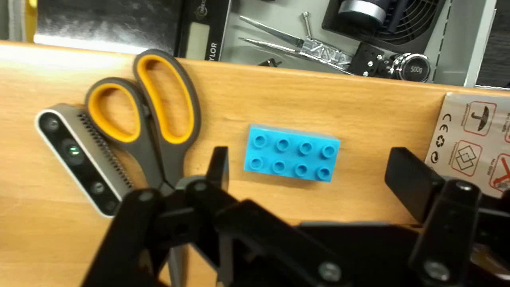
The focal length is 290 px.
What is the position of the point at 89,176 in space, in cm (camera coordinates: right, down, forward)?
(-12.1, 2.3, 21.1)

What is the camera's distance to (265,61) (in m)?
0.368

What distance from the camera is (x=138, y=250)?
0.263 ft

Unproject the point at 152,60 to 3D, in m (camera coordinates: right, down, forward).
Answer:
(-0.074, -0.060, 0.207)

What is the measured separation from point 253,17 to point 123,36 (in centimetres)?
15.7

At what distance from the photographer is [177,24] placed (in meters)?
0.345

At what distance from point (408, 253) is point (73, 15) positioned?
409 millimetres

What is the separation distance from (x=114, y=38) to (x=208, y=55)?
0.371 ft

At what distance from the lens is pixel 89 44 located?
0.349 metres

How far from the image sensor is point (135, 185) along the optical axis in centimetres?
23.2

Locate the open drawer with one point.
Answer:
[460, 43]

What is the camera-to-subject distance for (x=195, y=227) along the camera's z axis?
115 millimetres

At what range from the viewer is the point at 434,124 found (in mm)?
223

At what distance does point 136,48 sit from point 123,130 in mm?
168

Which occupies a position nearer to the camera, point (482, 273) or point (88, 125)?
point (482, 273)

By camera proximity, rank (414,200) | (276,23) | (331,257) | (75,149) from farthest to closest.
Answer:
1. (276,23)
2. (75,149)
3. (414,200)
4. (331,257)

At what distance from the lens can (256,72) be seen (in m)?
0.214

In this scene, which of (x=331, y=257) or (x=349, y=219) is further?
(x=349, y=219)
